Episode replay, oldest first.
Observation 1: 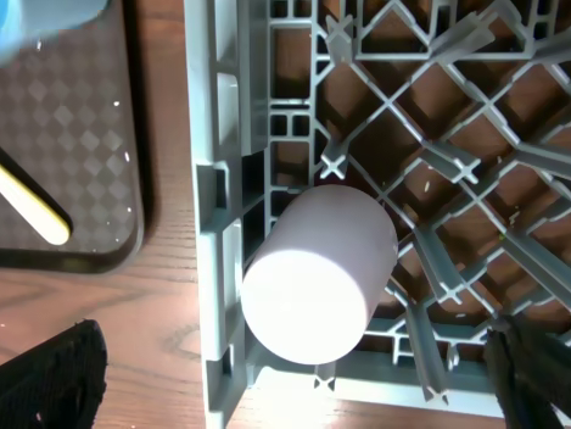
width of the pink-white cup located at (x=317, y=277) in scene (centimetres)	5.8
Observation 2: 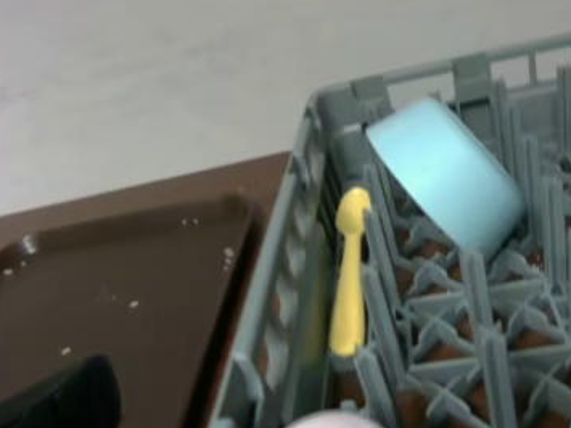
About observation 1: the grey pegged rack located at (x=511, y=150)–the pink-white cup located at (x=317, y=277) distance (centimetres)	15.1
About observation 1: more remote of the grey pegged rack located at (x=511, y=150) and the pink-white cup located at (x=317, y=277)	grey pegged rack
